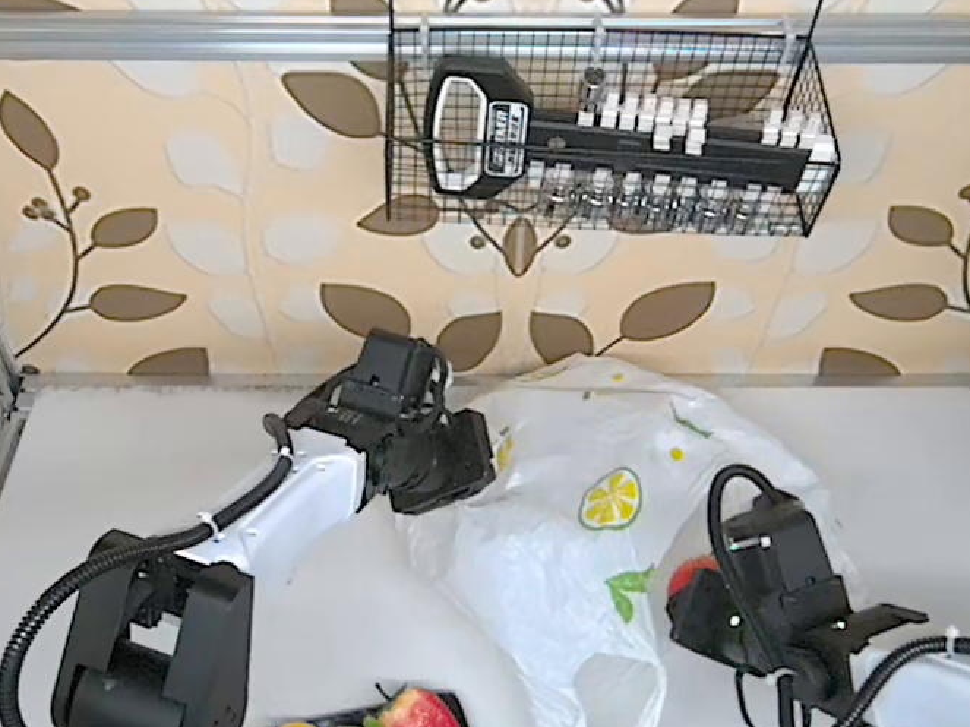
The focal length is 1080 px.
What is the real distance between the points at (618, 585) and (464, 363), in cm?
44.5
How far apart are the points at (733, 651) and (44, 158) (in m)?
0.80
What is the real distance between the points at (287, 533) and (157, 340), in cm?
64.5
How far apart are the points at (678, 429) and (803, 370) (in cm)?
36.1
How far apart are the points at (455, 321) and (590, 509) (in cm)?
36.8
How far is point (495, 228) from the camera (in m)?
1.12
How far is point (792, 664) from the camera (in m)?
0.70
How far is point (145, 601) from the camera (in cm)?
62.4
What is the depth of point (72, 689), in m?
0.59
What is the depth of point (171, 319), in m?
1.20
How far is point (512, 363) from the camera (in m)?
1.25
